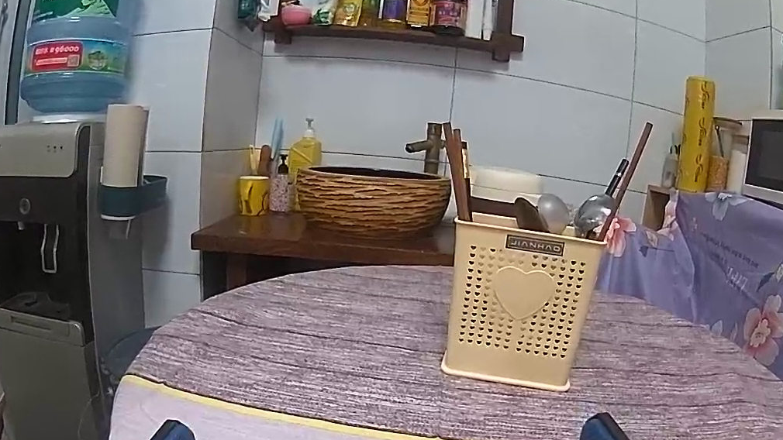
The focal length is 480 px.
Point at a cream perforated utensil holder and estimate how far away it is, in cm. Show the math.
Position in the image: (522, 287)
Edges: (452, 291), (586, 316)
Apparent span = √((586 − 452)² + (316 − 291)²) = 136 px
Physical span ≈ 13.2 cm
Distance from the camera = focal length × physical span ÷ apparent span = 480 × 13.2 ÷ 136 = 46.6 cm
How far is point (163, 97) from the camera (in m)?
0.99
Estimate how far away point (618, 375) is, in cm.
48.6
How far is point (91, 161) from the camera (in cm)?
79.7
